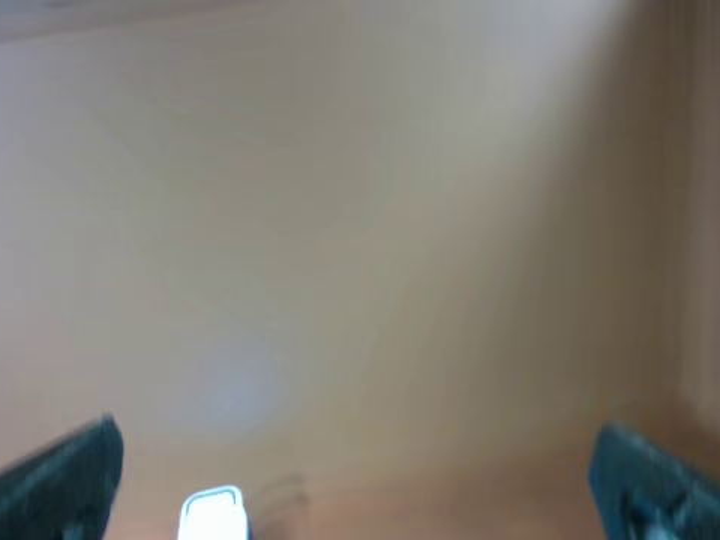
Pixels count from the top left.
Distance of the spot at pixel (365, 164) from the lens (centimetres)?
Approximately 64.9 centimetres.
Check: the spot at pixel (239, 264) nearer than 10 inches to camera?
No.
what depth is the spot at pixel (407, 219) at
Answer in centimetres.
Approximately 67.6 centimetres.
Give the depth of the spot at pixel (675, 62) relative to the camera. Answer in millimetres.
Approximately 648 millimetres.
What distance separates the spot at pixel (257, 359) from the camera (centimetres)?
Approximately 71.6 centimetres.
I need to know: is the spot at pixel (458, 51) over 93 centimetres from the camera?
No.
